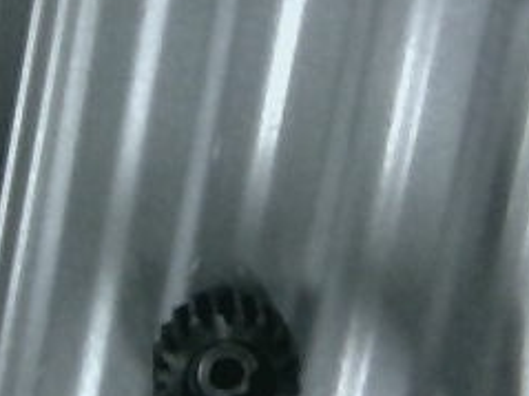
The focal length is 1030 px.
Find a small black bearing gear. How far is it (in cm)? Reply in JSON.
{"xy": [222, 355], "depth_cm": 14.8}
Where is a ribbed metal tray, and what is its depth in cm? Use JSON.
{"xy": [519, 60], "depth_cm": 15.3}
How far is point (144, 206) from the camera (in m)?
0.156
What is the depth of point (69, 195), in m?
0.156
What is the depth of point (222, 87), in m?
0.154
